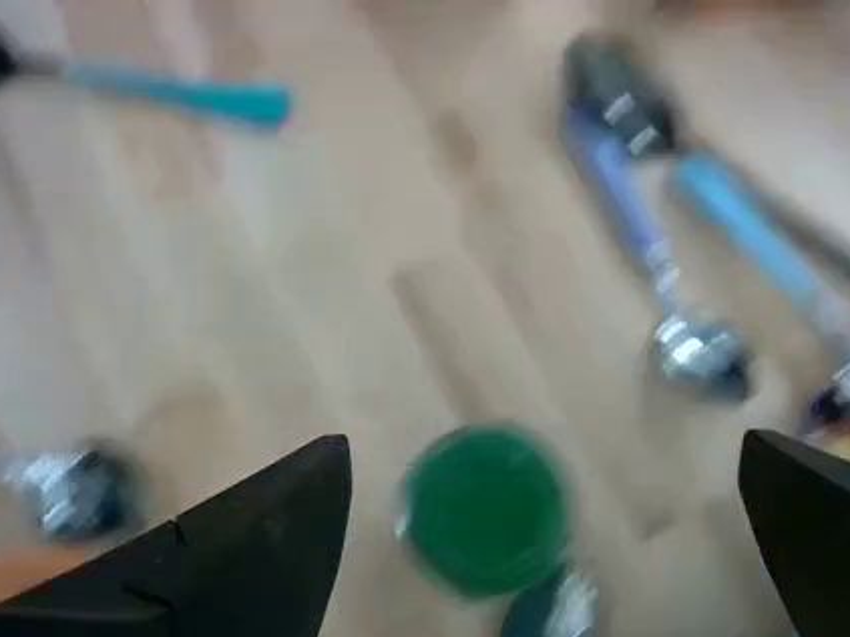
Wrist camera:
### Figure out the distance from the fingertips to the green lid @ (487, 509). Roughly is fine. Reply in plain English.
Around 6 cm, I'd say.

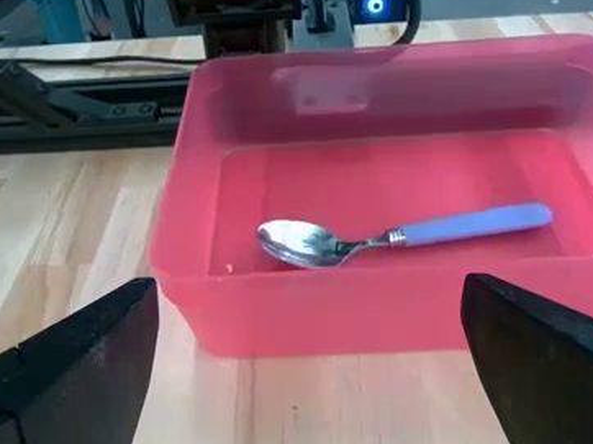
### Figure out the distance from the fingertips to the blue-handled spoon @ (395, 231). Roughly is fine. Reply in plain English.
Around 19 cm, I'd say.

